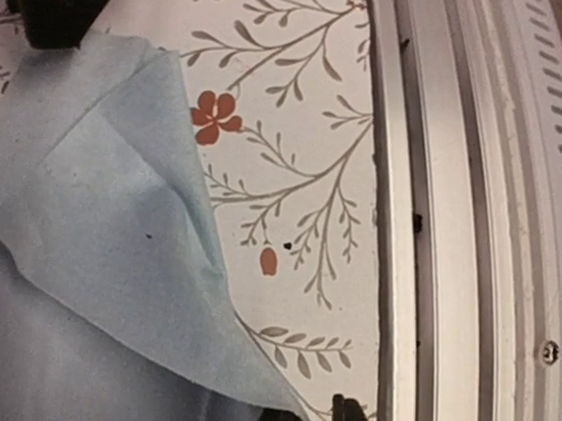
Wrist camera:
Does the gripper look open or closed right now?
It looks open, with its dark tips apart at the top and bottom of the view.
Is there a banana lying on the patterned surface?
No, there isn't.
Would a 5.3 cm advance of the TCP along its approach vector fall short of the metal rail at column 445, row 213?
Yes.
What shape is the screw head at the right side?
Round
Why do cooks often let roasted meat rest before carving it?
Resting helps the meat hold on to its juices when it is cut.
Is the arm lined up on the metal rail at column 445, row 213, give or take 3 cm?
No.
